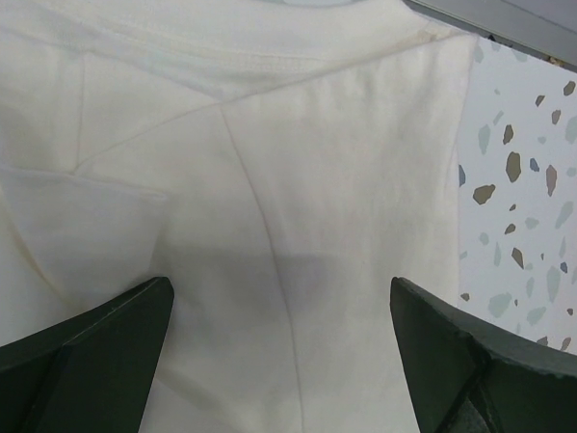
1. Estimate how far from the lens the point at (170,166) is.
15.0 centimeters
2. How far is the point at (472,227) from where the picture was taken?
22.2 centimeters
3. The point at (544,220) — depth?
24.9 centimeters
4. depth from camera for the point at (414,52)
19.1 centimeters
